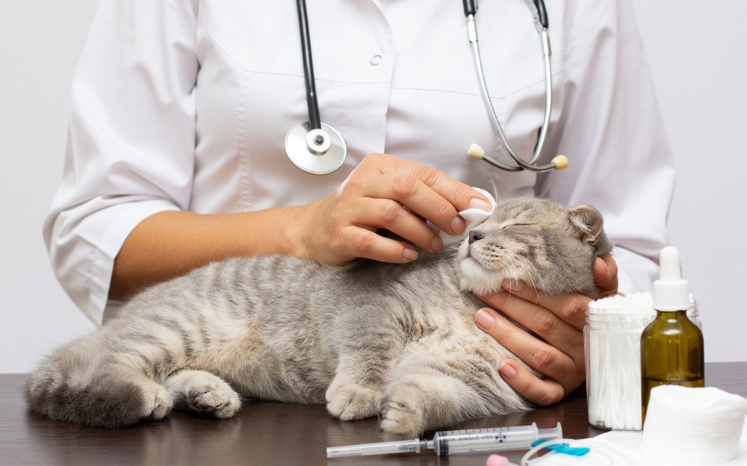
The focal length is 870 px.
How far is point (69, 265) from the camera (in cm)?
74.9
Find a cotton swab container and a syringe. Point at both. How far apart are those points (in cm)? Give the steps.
Cotton swab container: pixel (616, 358), depth ≈ 51.9 cm
Syringe: pixel (457, 443), depth ≈ 48.9 cm
Difference in the image plane ≈ 10.7 cm
Depth difference = 51.9 − 48.9 = 3.0 cm
Distance = √(difference in the image plane² + depth difference²) = √(10.7² + 3.0²) = 11.1 cm
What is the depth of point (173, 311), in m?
0.694
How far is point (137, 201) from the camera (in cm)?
76.5
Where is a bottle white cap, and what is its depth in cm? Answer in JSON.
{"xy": [670, 283], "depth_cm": 47.2}
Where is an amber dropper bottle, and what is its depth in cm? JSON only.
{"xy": [671, 335], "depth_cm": 47.4}
